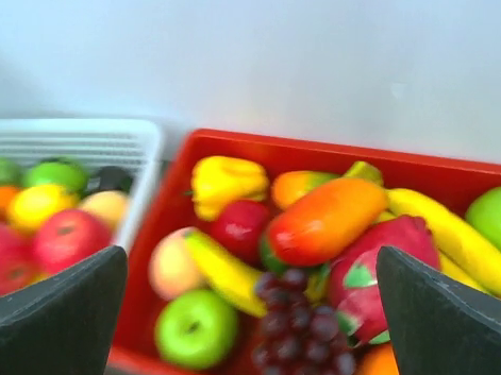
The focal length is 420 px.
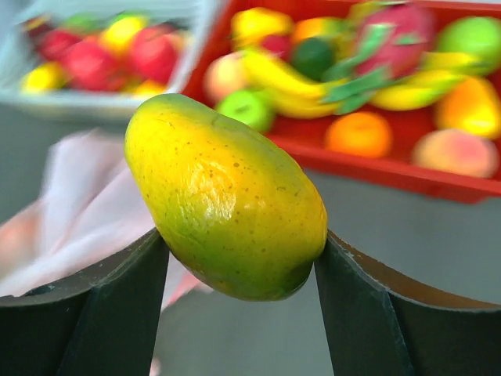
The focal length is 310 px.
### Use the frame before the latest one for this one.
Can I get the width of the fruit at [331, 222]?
57 millimetres

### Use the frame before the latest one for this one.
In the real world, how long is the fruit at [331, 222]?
110 millimetres

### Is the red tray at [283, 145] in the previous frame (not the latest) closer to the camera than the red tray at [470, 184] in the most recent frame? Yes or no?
No

